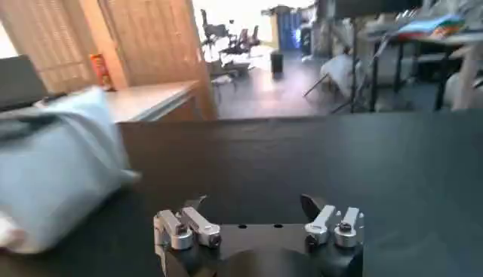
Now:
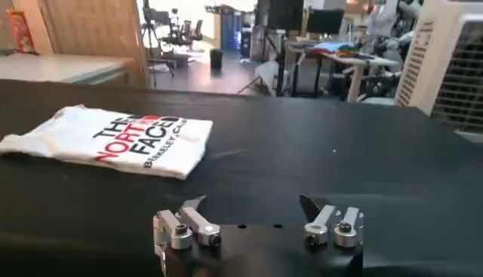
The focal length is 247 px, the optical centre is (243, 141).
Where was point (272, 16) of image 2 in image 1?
[340, 4]
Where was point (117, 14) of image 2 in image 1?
[179, 38]
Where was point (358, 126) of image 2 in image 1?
out of view
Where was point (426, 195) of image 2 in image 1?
out of view
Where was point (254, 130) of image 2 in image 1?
[378, 179]
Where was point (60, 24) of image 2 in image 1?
[132, 58]
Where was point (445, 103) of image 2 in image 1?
out of view
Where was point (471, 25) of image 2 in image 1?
out of view
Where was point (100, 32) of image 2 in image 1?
[166, 59]
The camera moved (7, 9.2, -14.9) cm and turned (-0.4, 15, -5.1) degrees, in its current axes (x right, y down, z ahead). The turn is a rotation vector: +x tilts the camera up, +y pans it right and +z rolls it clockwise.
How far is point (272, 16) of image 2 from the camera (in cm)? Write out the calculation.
Same point in image 1: (340, 4)
Lens distortion: small
Corrected for the turn = (340, 4) rotated by (0.4, -15, 5.1) degrees = (282, 17)
Disparity in x = 282 - 272 = 10 px
Pixels from centre = 282 - 243 = 39 px
Depth = (focal length · move right - pixels from centre · move ahead) / disparity = (247 · 7 - 39 · (-14.9)) / 10 = (1729 - (-581.1)) / 10 = 2310.1 / 10 = 231.0 cm
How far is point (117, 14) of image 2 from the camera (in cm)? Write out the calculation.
Same point in image 1: (179, 38)
Lens distortion: small
Corrected for the turn = (179, 38) rotated by (0.4, -15, 5.1) degrees = (114, 16)
Disparity in x = 114 - 117 = -3 px, too small to triangulate
Depth by eye ≈ 142.1 cm
